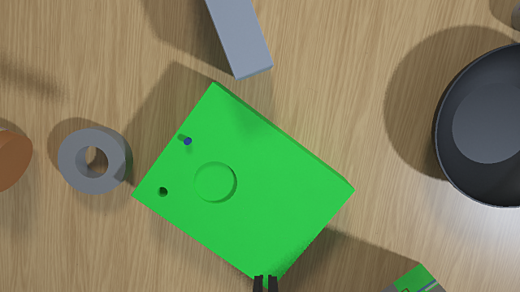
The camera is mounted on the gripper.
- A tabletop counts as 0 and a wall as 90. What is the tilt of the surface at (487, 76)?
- 27°.
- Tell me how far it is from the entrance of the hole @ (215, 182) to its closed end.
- 0.3 centimetres.
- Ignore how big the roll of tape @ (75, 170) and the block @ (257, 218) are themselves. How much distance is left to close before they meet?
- 1.8 centimetres.
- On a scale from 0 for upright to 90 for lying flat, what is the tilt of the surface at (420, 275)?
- 0°.
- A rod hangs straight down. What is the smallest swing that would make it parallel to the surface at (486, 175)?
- 61°.
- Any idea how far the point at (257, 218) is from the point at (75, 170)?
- 18.1 centimetres.
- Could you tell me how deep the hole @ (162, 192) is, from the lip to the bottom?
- 1.4 centimetres.
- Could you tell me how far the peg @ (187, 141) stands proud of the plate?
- 0.6 centimetres.
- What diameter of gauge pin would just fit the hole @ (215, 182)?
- 4.0 centimetres.
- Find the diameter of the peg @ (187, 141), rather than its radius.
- 0.6 centimetres.
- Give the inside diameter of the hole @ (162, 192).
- 1.0 centimetres.
